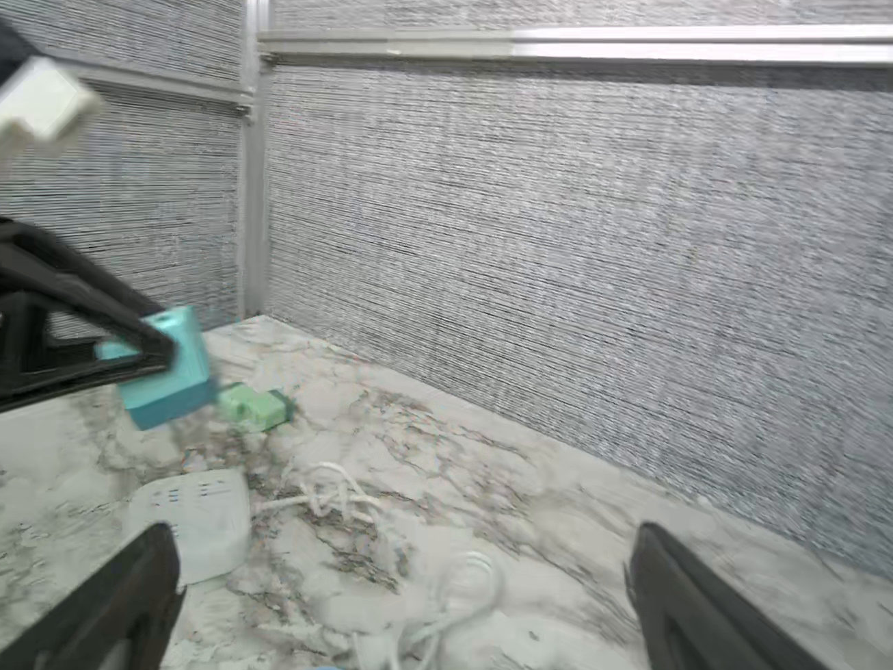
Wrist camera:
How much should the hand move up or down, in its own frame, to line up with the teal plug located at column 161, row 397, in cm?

5 cm down

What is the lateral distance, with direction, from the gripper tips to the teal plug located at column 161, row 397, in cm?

12 cm to the left

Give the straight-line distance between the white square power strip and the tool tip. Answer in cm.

41 cm

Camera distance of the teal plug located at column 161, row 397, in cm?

21 cm

